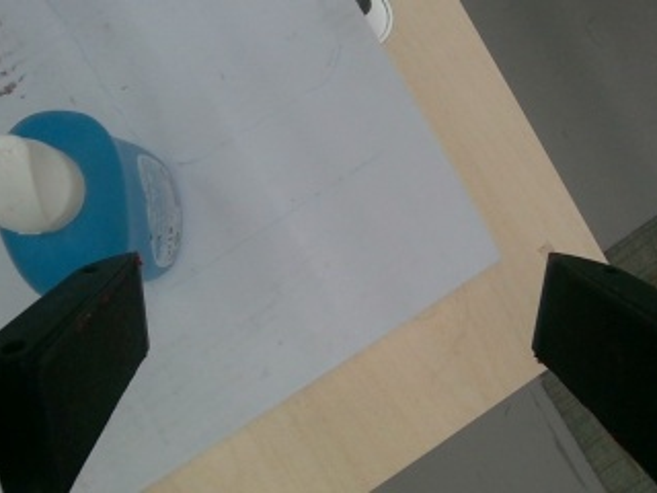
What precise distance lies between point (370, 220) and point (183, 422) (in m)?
0.218

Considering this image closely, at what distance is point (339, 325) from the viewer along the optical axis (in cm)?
36.3

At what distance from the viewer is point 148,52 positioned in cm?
33.2

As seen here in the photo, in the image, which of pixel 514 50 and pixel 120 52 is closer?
pixel 120 52

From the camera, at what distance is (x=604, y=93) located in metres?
1.124

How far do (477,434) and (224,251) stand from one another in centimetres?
97.8

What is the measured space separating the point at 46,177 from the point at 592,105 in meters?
1.259

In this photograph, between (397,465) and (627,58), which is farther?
(627,58)

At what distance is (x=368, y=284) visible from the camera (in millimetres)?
366

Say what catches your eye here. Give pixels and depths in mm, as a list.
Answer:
- smooth white plastic cap (31, 185): 141 mm

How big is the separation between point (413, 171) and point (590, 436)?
1.100m

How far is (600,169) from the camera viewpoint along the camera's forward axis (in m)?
1.125

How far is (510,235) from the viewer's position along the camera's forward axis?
402 millimetres

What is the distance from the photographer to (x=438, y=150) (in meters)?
0.373

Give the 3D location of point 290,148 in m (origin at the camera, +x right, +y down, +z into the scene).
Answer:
(-0.031, -0.077, 0.352)

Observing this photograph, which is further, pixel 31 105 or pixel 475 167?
pixel 475 167

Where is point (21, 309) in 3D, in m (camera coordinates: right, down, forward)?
(-0.232, 0.048, 0.320)

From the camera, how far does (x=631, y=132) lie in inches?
44.75
